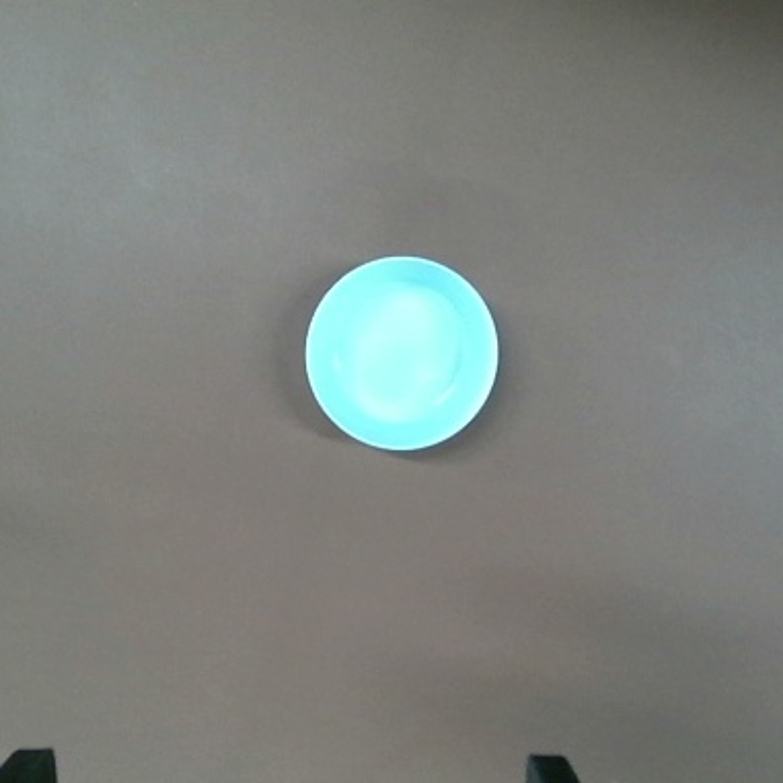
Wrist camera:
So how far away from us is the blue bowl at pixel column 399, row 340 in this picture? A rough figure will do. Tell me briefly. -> Looks like 21 inches.
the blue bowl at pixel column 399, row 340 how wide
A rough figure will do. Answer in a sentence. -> I'd put it at 5 inches.
